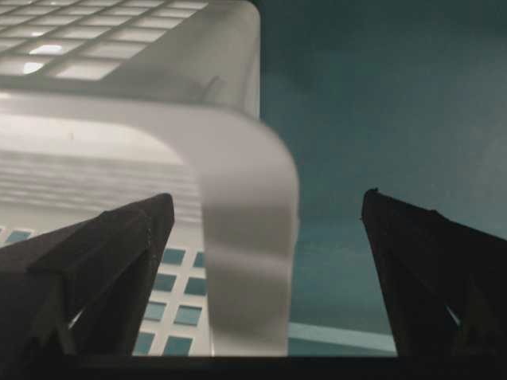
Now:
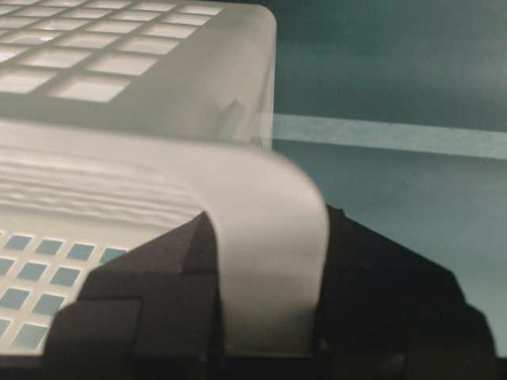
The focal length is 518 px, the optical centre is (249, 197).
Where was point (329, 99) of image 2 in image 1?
[298, 312]
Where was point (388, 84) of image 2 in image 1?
[341, 306]
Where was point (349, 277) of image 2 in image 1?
out of view
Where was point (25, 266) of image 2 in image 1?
out of view
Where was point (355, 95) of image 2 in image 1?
[317, 311]
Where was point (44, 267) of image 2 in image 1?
out of view
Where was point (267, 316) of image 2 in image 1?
out of view
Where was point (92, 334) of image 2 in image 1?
out of view
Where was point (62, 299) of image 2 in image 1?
out of view
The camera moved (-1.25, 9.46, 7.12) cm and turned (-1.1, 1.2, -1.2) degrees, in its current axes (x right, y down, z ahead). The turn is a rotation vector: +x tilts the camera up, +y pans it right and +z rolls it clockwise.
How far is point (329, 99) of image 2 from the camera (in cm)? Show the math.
Same point in image 1: (298, 312)
Lens distortion: small
With the camera's turn undone = (298, 312) rotated by (1.1, -1.2, 1.2) degrees = (285, 302)
Parallax in y = 302 - 99 = 203 px
Pixels from centre = 302 - 197 = 105 px
Depth = (focal length * move down - pixels from centre * move ahead) / parallax = (518 * 9.46 - 105 * 7.12) / 203 = (4900.28 - 747.6) / 203 = 4152.68 / 203 = 20.5 cm
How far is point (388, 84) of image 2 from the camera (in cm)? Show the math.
Same point in image 1: (341, 306)
Lens distortion: small
With the camera's turn undone = (341, 306) rotated by (1.1, -1.2, 1.2) degrees = (327, 297)
Parallax in y = 297 - 84 = 213 px
Pixels from centre = 297 - 197 = 100 px
Depth = (focal length * move down - pixels from centre * move ahead) / parallax = (518 * 9.46 - 100 * 7.12) / 213 = (4900.28 - 712) / 213 = 4188.28 / 213 = 19.7 cm
